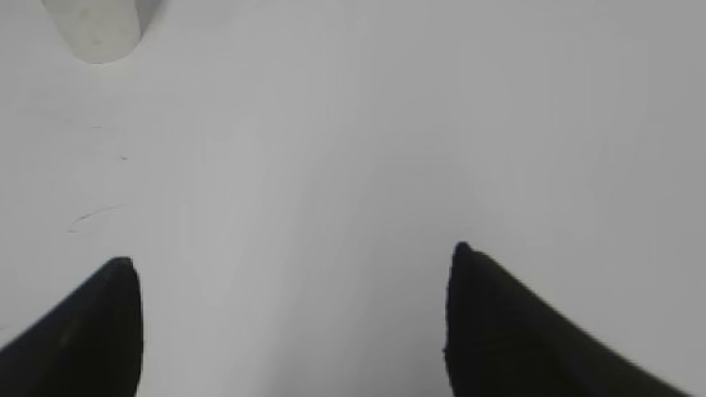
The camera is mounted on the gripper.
Tell me whether the faint dark scratch located at <108, 209> sits left of the fingers. (yes/no)
yes
How far does the hand need to go straight ahead to be even with the faint dark scratch located at <108, 209>?
It's 24.0 centimetres.
